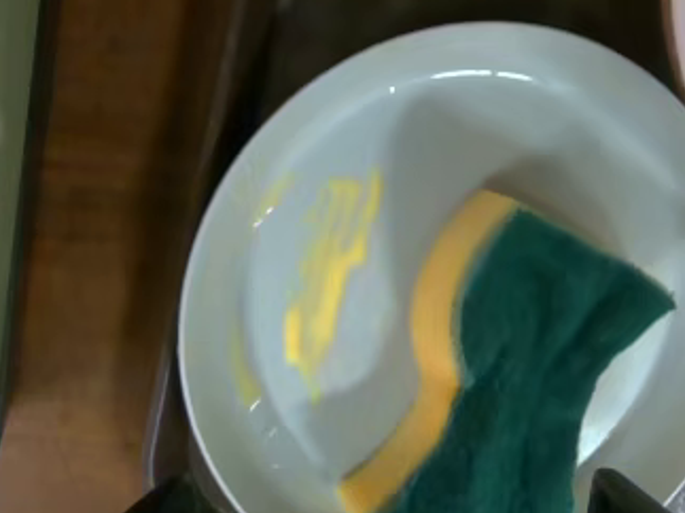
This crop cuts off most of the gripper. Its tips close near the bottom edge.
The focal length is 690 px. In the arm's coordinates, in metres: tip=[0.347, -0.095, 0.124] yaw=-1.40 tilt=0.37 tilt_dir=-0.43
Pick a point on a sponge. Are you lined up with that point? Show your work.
Sponge: pixel (531, 306)
Going straight down, the gripper lands at: (307, 310)
Error right in the image ≈ 0.063 m
Error up in the image ≈ 0.005 m
Image right, in the arm's axes = (cos(yaw), sin(yaw)) = (cos(-1.40), sin(-1.40)) = (0.170, -0.985)
Image up, in the arm's axes = (-sin(yaw), cos(yaw)) = (0.985, 0.170)
Move = error right · image right + error up · image up = 0.063 · (0.170, -0.985) + 0.005 · (0.985, 0.170) = (0.016, -0.061) m
Target = tip + move = (0.347, -0.095) + (0.016, -0.061) = (0.363, -0.156) m
Length of the move = √(0.016² + (-0.061)²) = 0.063 m
Lined up (within 0.02 m)? 0.063 ≥ 0.02, so no
